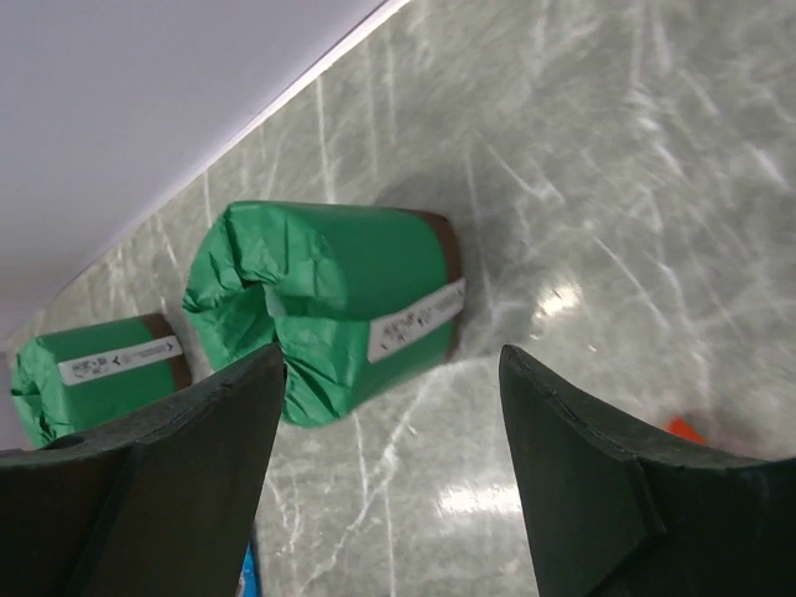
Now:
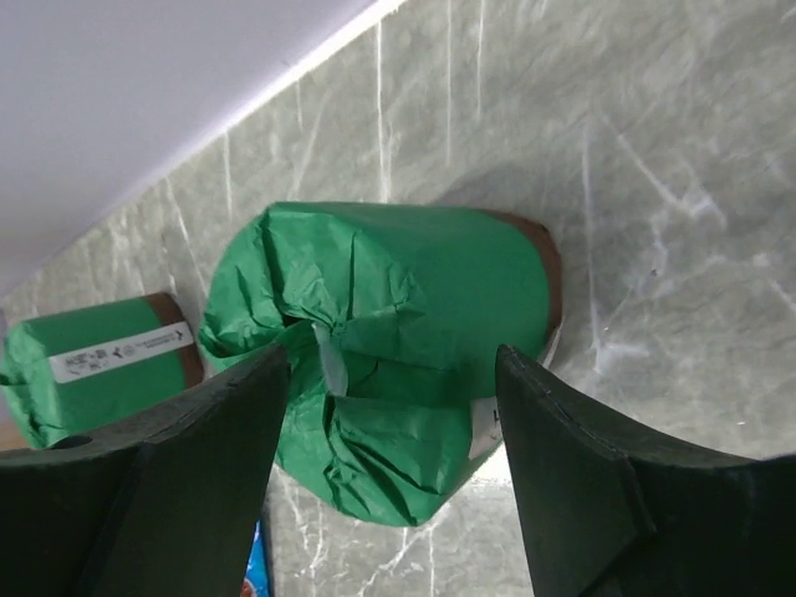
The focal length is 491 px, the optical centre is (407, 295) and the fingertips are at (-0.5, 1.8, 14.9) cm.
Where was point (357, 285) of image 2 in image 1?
[290, 250]
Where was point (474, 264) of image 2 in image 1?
[376, 234]
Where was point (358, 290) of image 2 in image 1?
[291, 253]
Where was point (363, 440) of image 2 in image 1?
[297, 355]
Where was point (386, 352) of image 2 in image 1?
[309, 292]
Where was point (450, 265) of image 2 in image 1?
[356, 232]
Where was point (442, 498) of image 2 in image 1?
[355, 396]
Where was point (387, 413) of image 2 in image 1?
[310, 329]
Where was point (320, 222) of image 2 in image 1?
[264, 210]
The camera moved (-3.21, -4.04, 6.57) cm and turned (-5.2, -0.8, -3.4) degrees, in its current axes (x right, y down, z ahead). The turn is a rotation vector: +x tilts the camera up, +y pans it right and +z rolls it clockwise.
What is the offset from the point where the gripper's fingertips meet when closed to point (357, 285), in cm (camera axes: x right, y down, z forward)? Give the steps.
Same point in image 1: (290, 250)
Lens distortion: small
Corrected for the turn = (290, 250) rotated by (5.2, 0.8, 3.4) degrees = (300, 198)
Disparity in y = 198 - 285 = -87 px
Pixels from centre = 198 - 295 = -97 px
Depth = (focal length × move down - pixels from centre × move ahead) / disparity = (491 × (-4.04) - (-97) × 6.57) / (-87) = (-1983.64 - (-637.29)) / (-87) = -1346.35 / (-87) = 15.5 cm
Right of the camera = (x - centre x) × depth / focal length = (357 - 407) × 15.5 / 491 = -1.6 cm
Down from the camera = (y - centre y) × depth / focal length = (285 - 295) × 15.5 / 491 = -0.3 cm
Offset = (right, down, depth) - fingertips = (-1.6, -0.3, 15.5) - (-0.5, 1.8, 14.9) = (-1.1, -2.1, 0.6) cm
Is that point where the fingertips would close? no
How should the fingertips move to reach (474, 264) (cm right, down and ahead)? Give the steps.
Same point in image 1: (376, 234)
Lens distortion: small
Corrected for the turn = (376, 234) rotated by (5.2, 0.8, 3.4) degrees = (388, 187)
Disparity in x = 388 - 474 = -86 px
Pixels from centre = 388 - 407 = -19 px
Depth = (focal length × move right - pixels from centre × move ahead) / disparity = (491 × (-3.21) - (-19) × 6.57) / (-86) = (-1576.11 - (-124.83)) / (-86) = -1451.28 / (-86) = 16.9 cm
Right of the camera = (x - centre x) × depth / focal length = (474 - 407) × 16.9 / 491 = 2.3 cm
Down from the camera = (y - centre y) × depth / focal length = (264 - 295) × 16.9 / 491 = -1.1 cm
Offset = (right, down, depth) - fingertips = (2.3, -1.1, 16.9) - (-0.5, 1.8, 14.9) = (2.8, -2.9, 2.0) cm
Is that point where the fingertips would close? no
